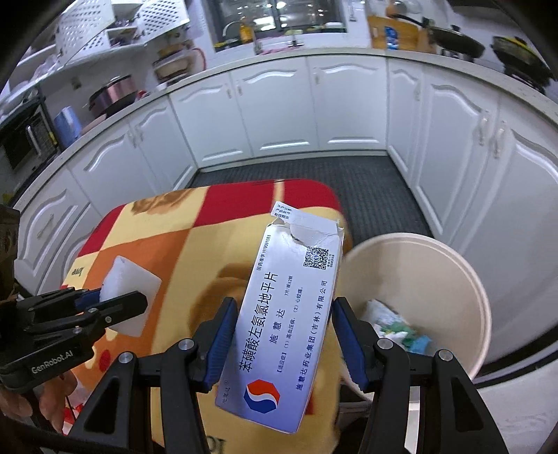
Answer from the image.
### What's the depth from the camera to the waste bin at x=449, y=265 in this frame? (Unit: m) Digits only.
0.275

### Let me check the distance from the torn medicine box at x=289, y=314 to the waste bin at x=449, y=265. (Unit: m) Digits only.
0.326

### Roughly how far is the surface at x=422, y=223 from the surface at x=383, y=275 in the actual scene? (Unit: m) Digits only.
0.704

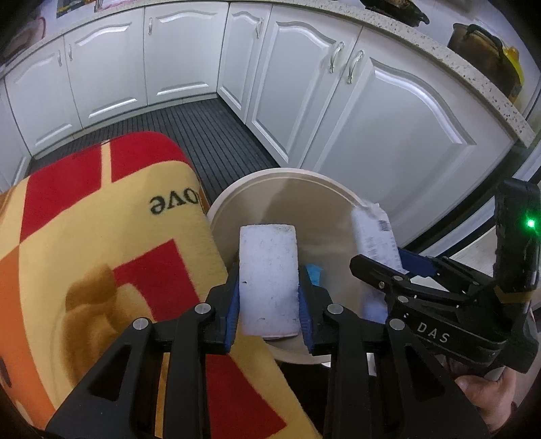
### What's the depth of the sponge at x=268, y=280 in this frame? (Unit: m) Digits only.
0.090

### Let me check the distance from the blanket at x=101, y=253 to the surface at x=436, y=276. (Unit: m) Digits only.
0.284

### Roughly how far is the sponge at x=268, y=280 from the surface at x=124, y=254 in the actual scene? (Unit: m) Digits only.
0.112

